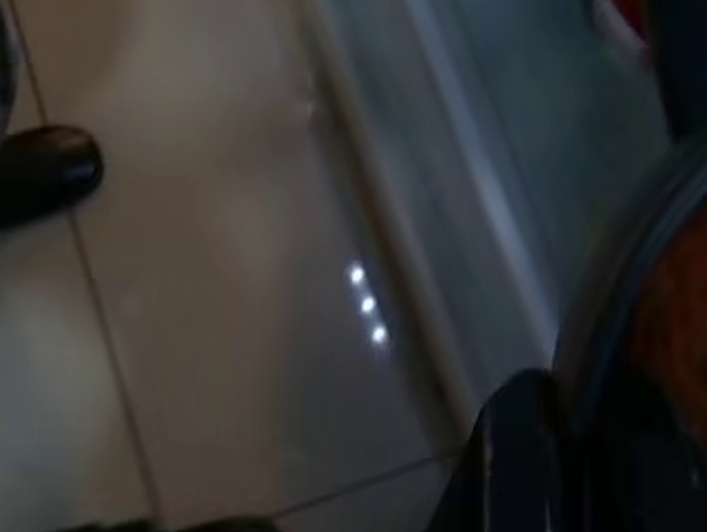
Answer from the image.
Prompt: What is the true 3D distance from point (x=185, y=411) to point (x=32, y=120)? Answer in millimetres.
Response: 264 mm

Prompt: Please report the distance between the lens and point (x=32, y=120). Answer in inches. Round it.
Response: 30 in

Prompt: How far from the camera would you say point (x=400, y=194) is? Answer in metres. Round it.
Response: 0.56 m

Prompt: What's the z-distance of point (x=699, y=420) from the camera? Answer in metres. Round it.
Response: 0.13 m

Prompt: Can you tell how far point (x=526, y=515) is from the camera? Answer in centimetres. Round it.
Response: 8 cm

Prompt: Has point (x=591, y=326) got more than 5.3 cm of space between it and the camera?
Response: yes

